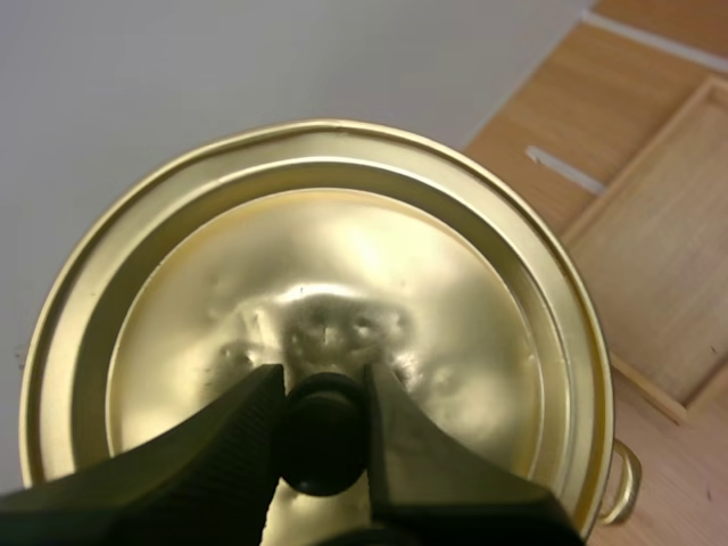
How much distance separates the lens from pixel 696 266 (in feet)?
1.18

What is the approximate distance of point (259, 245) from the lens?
0.479ft

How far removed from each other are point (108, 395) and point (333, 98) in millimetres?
241

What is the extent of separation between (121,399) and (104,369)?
12 millimetres

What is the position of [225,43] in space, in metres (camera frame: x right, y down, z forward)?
(-0.077, -0.121, 0.232)

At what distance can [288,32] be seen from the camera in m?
0.25

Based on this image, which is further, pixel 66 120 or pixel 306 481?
pixel 66 120

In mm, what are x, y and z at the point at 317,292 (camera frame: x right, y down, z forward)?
(-18, 7, 147)

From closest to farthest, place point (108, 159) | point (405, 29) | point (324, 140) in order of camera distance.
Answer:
point (324, 140) → point (108, 159) → point (405, 29)

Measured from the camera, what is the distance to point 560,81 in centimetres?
46.6

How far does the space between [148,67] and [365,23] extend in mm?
144

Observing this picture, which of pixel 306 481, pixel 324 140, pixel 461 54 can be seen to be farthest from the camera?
pixel 461 54

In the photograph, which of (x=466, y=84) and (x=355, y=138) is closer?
(x=355, y=138)

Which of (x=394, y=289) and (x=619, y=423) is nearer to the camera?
(x=394, y=289)

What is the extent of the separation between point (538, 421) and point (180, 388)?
0.12 meters

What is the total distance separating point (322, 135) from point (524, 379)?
0.10 meters

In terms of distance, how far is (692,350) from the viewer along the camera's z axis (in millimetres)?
344

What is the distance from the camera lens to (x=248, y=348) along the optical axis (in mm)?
146

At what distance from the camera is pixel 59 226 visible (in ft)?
0.75

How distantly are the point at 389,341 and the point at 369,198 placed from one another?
48mm

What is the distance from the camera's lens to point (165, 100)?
0.747ft

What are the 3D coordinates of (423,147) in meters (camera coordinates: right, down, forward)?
(0.016, -0.038, 0.134)

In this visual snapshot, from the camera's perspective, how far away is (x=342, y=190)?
0.14 metres
